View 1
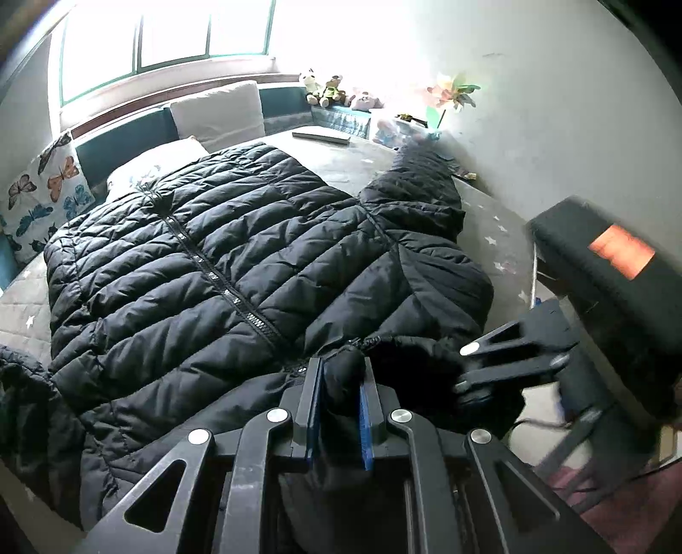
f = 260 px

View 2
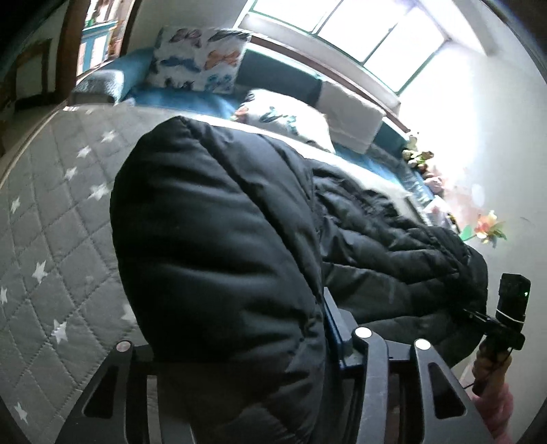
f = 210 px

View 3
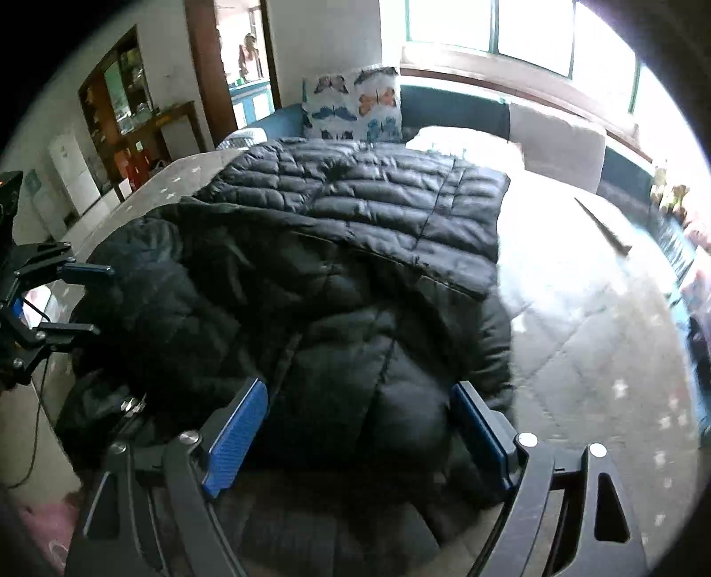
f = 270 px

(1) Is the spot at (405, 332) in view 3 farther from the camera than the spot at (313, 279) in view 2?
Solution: yes
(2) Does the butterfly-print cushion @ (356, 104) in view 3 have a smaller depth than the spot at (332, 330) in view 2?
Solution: no
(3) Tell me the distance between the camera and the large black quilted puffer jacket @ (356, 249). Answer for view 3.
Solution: 160 millimetres
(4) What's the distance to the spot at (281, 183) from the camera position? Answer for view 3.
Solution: 312 millimetres
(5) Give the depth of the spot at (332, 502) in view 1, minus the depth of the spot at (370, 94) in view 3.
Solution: -1051 millimetres
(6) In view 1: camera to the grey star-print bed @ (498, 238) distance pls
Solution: 374 millimetres
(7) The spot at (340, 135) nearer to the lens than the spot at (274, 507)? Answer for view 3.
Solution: no
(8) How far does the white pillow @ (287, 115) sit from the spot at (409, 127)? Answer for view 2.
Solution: 1619 millimetres
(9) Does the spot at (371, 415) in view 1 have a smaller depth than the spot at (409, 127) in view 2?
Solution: yes
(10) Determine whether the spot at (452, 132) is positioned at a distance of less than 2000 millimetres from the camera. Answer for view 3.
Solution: yes
